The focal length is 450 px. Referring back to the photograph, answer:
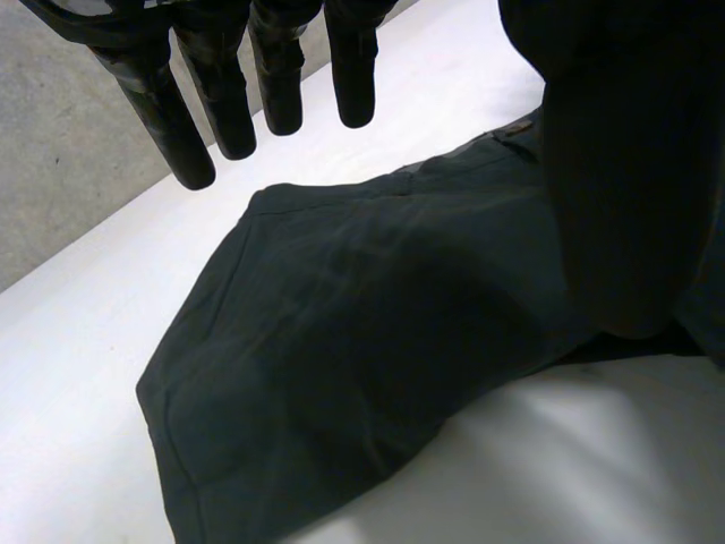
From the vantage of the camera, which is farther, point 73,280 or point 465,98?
point 73,280

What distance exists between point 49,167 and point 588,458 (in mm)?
725

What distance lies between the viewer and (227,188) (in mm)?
523

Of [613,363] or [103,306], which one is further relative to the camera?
[103,306]

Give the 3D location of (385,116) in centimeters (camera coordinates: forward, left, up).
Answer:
(47.1, -2.3, 17.0)

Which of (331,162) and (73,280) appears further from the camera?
(73,280)

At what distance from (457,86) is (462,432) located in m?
0.36

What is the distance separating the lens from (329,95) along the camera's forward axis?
0.62m

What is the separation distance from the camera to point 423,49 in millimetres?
586

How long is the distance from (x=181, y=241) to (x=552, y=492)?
1.357 feet

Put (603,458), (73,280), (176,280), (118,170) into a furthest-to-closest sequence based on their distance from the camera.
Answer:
(118,170), (73,280), (176,280), (603,458)

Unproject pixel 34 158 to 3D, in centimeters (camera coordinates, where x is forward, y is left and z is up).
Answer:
(60.5, 45.2, 16.2)

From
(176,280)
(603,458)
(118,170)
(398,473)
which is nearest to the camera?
(603,458)

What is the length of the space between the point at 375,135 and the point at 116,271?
1.053 feet

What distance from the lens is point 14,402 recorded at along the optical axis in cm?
37.6

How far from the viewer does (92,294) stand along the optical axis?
18.60 inches

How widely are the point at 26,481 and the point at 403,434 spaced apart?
0.864ft

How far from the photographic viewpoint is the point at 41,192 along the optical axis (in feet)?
2.04

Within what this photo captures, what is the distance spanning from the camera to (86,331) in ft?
1.36

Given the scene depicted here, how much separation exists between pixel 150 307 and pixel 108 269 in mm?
164

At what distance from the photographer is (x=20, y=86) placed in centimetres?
57.1

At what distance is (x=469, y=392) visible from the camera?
204 millimetres

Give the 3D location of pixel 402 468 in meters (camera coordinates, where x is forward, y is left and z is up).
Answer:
(0.200, -0.018, -0.087)
